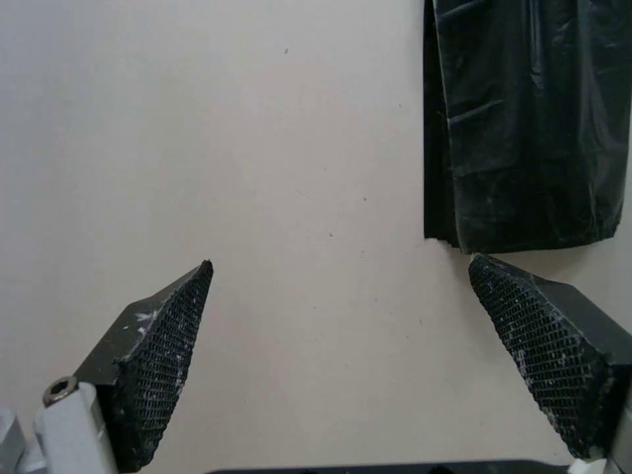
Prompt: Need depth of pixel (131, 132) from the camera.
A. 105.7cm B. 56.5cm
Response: B

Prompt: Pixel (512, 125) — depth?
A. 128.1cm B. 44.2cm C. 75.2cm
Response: B

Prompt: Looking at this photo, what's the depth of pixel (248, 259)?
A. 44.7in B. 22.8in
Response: B

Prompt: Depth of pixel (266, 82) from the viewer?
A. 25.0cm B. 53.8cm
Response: B

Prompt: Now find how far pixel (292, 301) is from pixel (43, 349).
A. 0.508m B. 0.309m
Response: A

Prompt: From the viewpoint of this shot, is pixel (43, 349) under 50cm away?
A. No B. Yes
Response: A

